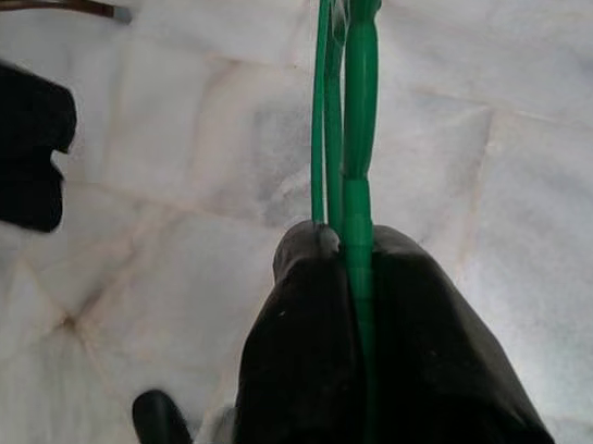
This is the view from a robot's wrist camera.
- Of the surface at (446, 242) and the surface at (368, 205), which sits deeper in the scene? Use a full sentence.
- Comparing the surface at (368, 205) and the surface at (446, 242), the more distant object is the surface at (446, 242).
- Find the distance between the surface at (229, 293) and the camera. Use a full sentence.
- Seen from the camera, the surface at (229, 293) lies at a depth of 63.0 centimetres.
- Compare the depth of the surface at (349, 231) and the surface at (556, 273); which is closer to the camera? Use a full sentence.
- Of the surface at (349, 231) and the surface at (556, 273), nearest the camera position is the surface at (349, 231).
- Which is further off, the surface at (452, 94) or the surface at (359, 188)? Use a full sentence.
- Of the two, the surface at (452, 94) and the surface at (359, 188), the farther is the surface at (452, 94).
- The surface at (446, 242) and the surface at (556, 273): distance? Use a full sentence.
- The 3D distance between the surface at (446, 242) and the surface at (556, 273) comes to 14.9 centimetres.
